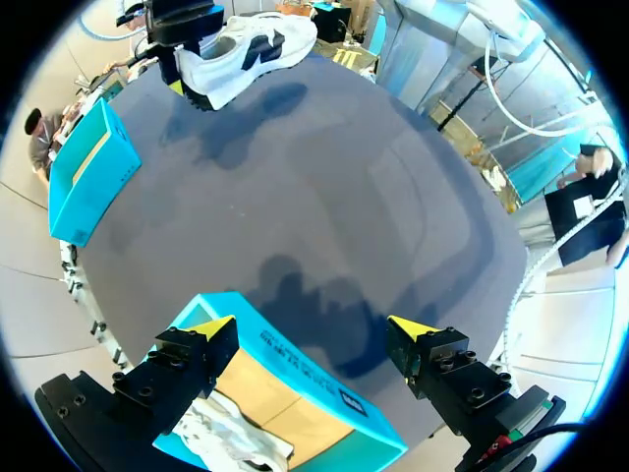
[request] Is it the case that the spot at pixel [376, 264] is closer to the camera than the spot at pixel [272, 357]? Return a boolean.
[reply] False
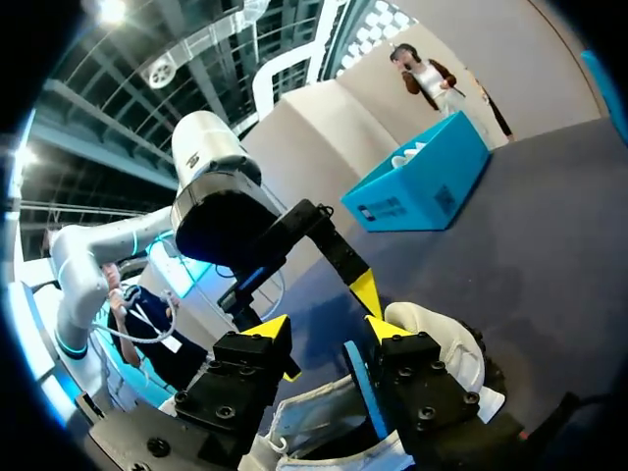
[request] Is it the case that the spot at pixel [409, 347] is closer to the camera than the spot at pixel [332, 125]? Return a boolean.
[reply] True
